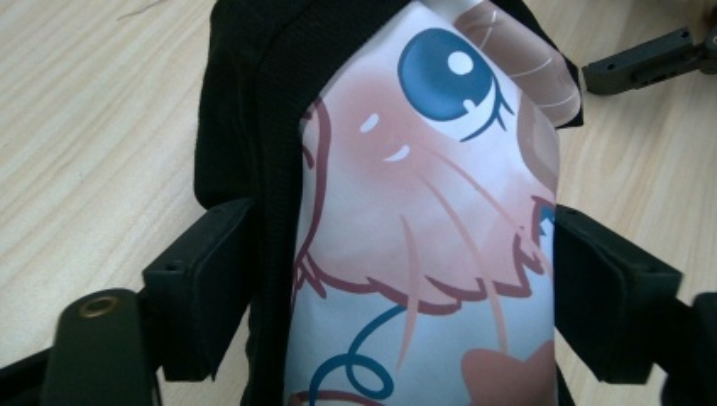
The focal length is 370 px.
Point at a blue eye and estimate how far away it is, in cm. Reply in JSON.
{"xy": [448, 82], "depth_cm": 7.4}
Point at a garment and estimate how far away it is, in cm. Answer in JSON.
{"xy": [284, 43], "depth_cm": 7.5}
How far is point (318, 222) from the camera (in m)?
0.07
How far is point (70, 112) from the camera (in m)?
0.16
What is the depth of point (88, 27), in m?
0.17
